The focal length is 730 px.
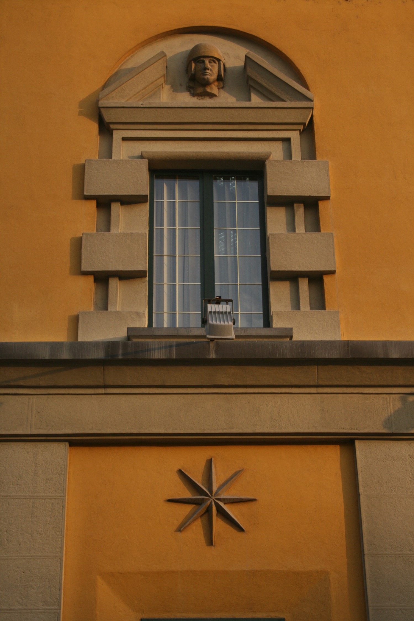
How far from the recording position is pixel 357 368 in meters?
9.20

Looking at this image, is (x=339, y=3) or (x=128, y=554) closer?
(x=128, y=554)

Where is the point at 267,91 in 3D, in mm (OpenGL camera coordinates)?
(884, 3209, -10758)

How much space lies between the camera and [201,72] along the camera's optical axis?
35.3ft

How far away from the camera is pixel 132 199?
33.5ft

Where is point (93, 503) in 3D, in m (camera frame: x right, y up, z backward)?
(-1.37, -2.32, -8.83)

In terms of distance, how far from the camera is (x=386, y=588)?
27.7ft

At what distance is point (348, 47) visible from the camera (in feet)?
36.4

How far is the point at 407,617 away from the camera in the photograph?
833 centimetres

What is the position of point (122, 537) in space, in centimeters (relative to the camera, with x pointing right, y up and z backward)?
(-99, -269, -869)

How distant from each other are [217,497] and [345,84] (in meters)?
6.30

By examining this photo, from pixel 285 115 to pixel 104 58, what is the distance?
2.83m

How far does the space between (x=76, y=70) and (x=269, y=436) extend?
6038 millimetres

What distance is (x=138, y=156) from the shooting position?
10492 mm

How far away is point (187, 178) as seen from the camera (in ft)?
35.2

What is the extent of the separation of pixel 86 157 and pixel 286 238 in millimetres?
3049

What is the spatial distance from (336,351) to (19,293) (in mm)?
4171

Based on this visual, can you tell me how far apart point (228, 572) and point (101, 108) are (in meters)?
6.50

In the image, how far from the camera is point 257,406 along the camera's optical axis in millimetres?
9086

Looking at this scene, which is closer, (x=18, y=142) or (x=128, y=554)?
(x=128, y=554)

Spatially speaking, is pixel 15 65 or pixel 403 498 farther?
pixel 15 65
